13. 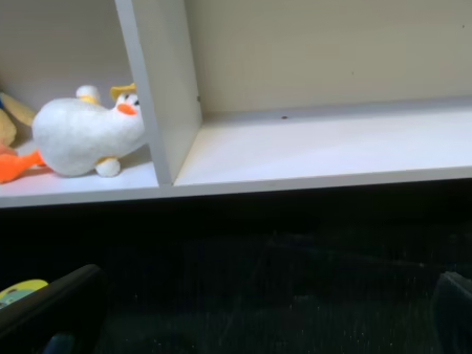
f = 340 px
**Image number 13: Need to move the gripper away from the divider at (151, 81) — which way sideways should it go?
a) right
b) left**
a

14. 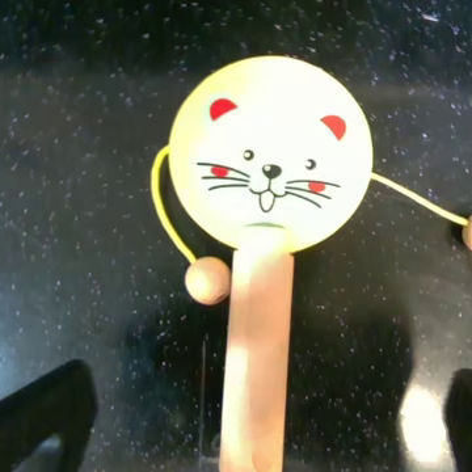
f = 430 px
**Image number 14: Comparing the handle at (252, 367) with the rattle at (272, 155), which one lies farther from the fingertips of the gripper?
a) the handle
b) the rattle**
b

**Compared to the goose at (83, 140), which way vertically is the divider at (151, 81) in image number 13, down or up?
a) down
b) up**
b

